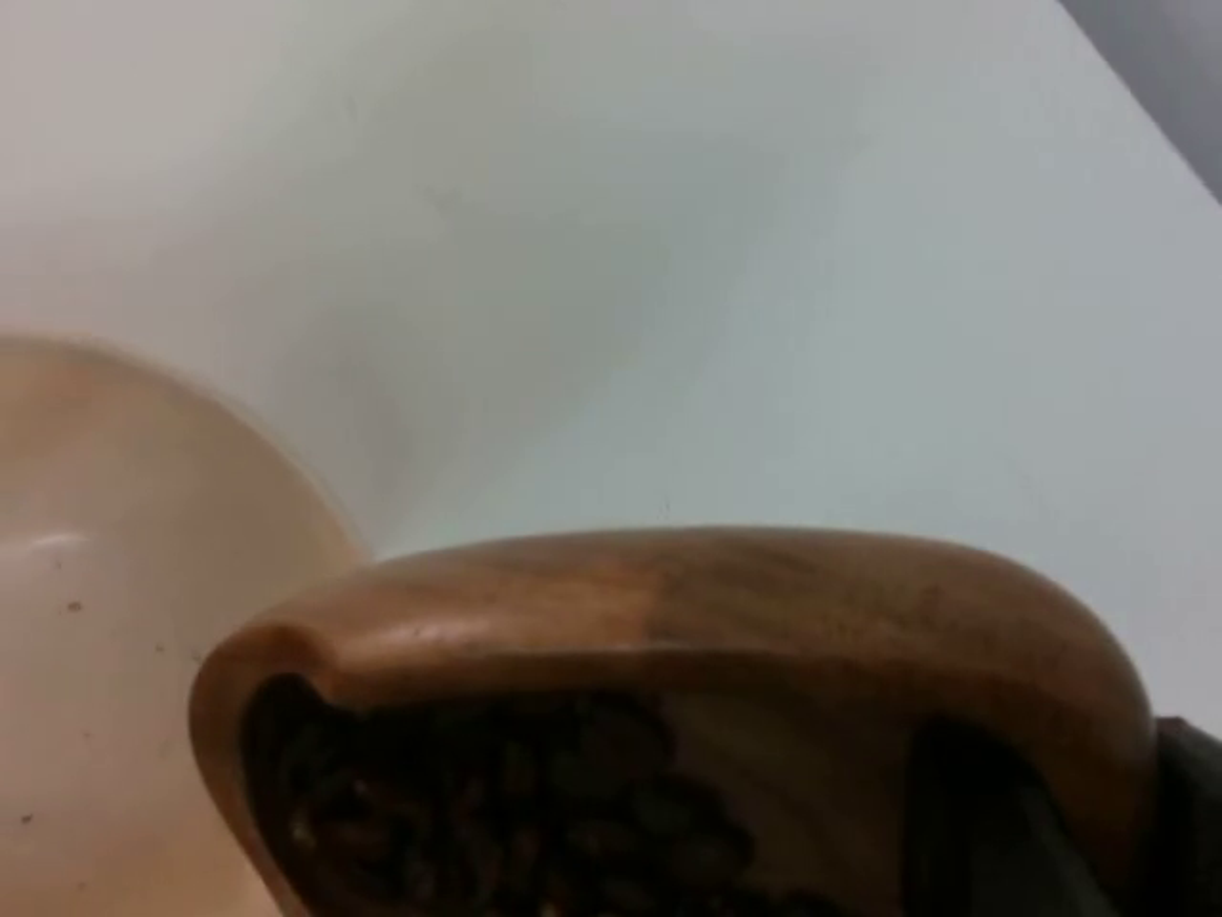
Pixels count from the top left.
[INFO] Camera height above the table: 353 millimetres.
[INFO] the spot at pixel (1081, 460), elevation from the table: 0 millimetres.
